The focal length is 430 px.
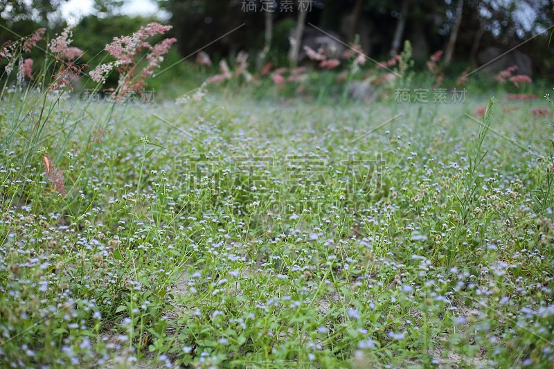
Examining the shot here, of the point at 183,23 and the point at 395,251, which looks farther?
the point at 183,23

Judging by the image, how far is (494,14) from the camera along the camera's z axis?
56.5 ft

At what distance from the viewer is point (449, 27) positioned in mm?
17516

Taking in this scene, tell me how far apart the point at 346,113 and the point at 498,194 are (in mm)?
4429

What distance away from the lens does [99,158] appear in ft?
13.5

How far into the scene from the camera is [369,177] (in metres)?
4.34

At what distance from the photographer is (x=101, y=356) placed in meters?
2.29

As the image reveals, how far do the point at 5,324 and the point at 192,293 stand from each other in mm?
1034

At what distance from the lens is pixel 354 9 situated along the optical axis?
15891 mm

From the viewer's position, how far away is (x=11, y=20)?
514cm

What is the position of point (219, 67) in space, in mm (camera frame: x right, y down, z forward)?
(-2016, -4080, 14883)

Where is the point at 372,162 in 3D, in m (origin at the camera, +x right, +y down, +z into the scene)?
(1.04, -0.24, 4.62)

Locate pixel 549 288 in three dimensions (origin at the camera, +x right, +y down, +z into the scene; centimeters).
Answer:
(169, 64, 265)

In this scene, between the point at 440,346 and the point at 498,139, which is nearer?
the point at 440,346

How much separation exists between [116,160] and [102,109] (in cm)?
129

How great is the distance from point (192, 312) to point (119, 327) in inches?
16.9

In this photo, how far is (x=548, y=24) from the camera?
1441cm

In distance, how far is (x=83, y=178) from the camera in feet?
12.5

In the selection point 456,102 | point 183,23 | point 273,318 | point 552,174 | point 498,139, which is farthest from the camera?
point 183,23

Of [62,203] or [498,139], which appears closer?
[62,203]

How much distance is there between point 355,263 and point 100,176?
8.17 feet

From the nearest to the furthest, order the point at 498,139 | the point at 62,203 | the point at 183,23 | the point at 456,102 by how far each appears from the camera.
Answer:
the point at 62,203 → the point at 498,139 → the point at 456,102 → the point at 183,23

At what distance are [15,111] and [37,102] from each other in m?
0.36
